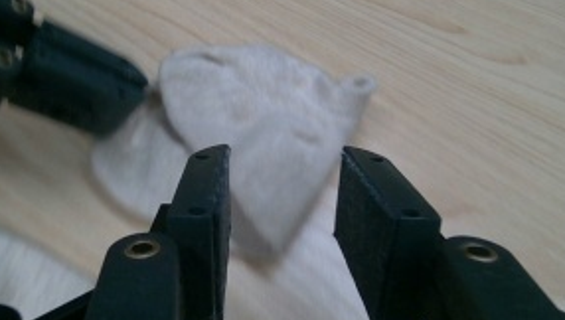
point (54, 46) camera depth (inches):
5
direct distance point (309, 16)–point (38, 277) (inches):
7
point (38, 277) vs point (143, 271) closest:
point (143, 271)
